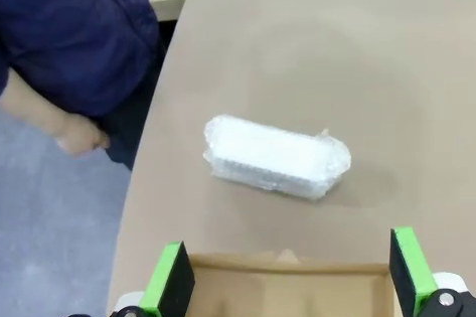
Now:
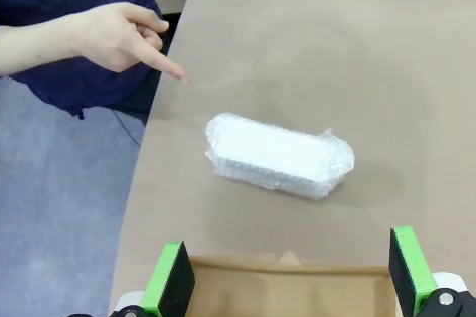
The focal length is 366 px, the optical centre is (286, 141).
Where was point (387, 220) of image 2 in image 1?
[385, 221]
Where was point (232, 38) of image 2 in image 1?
[230, 43]
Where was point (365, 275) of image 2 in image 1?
[363, 274]
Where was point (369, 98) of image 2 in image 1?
[364, 101]
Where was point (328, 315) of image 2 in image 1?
[326, 314]
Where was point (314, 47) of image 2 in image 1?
[310, 52]
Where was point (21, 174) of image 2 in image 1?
[15, 180]
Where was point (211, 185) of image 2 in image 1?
[209, 187]
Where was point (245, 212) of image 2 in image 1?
[242, 213]
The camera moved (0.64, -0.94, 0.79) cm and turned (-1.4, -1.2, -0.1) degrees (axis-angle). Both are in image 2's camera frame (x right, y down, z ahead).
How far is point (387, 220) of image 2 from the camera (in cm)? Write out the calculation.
Same point in image 1: (385, 221)
Lens distortion: too large to triangulate
Depth ≈ 44.4 cm
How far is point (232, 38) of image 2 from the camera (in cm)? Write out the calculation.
Same point in image 1: (230, 43)
Lens distortion: small
Without the rotation = (230, 43) rotated by (1.4, 1.2, 0.1) degrees = (238, 34)
Shift in x = 238 - 232 = 6 px, too small to triangulate
Depth ≈ 57.9 cm
